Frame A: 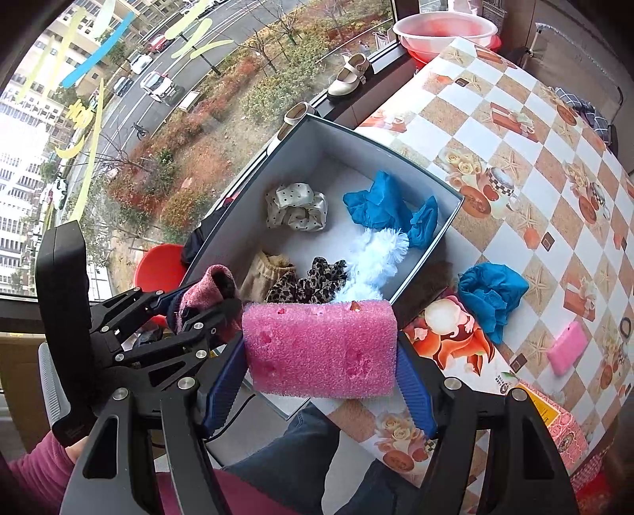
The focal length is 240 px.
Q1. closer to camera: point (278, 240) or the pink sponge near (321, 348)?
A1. the pink sponge near (321, 348)

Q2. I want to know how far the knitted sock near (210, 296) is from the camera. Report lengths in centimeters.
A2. 16.9 centimetres

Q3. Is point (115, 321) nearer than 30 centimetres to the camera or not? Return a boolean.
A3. true

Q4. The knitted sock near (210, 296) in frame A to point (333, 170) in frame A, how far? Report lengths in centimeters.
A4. 25.6 centimetres

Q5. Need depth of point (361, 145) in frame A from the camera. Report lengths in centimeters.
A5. 24.6 centimetres

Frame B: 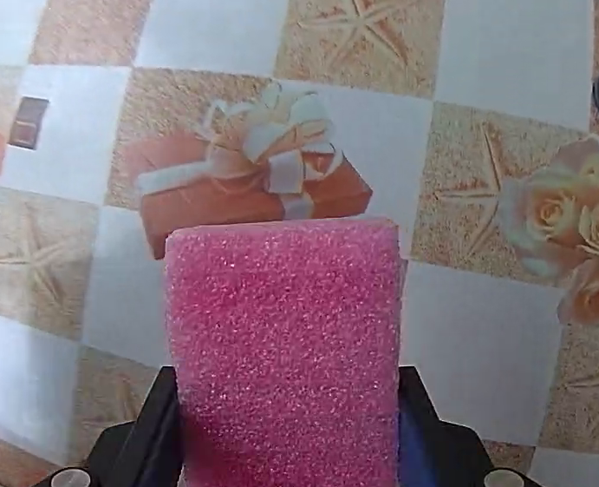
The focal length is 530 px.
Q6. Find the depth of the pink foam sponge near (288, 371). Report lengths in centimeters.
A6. 10.1 centimetres

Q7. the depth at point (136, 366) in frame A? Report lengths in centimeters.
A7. 11.4 centimetres

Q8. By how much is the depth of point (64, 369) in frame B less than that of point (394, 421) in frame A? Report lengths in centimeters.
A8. 4.8 centimetres

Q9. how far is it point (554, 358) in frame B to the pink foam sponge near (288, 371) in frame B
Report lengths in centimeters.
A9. 13.5 centimetres

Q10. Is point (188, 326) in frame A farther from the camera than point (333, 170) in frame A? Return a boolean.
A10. false

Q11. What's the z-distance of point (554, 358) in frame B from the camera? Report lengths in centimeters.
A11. 18.8 centimetres

